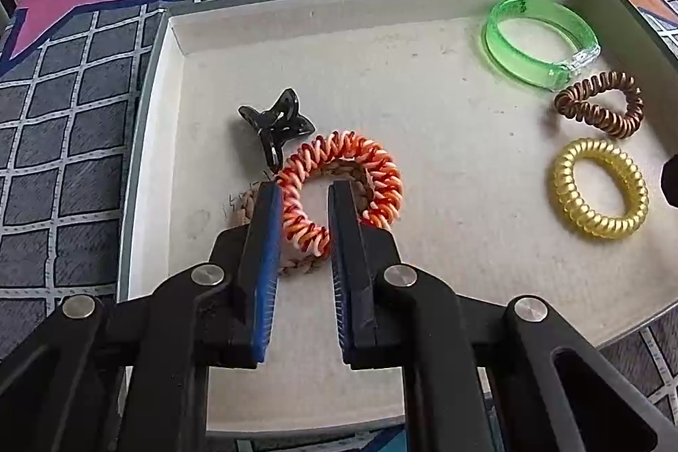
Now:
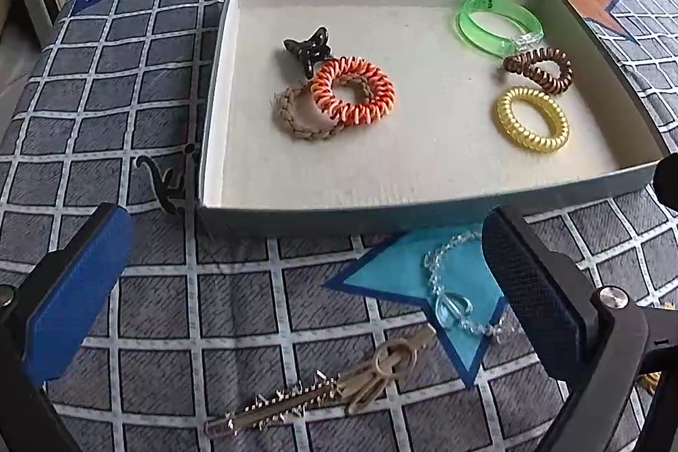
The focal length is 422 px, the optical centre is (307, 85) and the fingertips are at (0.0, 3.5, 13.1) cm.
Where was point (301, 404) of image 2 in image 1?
out of view
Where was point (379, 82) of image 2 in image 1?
[379, 173]
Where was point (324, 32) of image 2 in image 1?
[292, 96]
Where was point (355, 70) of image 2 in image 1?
[340, 154]
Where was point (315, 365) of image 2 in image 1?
out of view
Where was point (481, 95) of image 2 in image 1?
[529, 158]
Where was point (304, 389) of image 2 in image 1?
out of view
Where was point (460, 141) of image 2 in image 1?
[507, 241]
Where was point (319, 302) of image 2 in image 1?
out of view
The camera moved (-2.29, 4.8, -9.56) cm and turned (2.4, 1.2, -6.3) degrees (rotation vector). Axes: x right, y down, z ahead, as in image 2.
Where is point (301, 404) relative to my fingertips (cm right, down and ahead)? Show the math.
Match in image 1: out of view, so can't triangulate
Depth ≈ 14.4 cm
Right of the camera ≈ -0.3 cm
Down from the camera ≈ 13.7 cm
Offset = (right, down, depth) - fingertips = (-0.3, 13.7, 14.4) - (0.0, 3.5, 13.1) = (-0.3, 10.2, 1.3) cm
Between the fingers? no
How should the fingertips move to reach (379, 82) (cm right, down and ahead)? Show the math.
Match in image 1: (379, 173)
Lens distortion: small
Corrected for the turn = (379, 173) rotated by (-2.4, -1.2, 6.3) degrees = (360, 198)
Shift in y = 198 - 82 = 116 px
Pixels from centre = 198 - 85 = 113 px
Depth = (focal length * move down - pixels from centre * move ahead) / shift = (422 * 4.8 - 113 * (-9.56)) / 116 = (2025.6 - (-1080.28)) / 116 = 3105.88 / 116 = 26.8 cm
Right of the camera = (x - centre x) * depth / focal length = (379 - 307) * 26.8 / 422 = 4.6 cm
Down from the camera = (y - centre y) * depth / focal length = (82 - 85) * 26.8 / 422 = -0.2 cm
Offset = (right, down, depth) - fingertips = (4.6, -0.2, 26.8) - (0.0, 3.5, 13.1) = (4.6, -3.7, 13.7) cm
Between the fingers? no
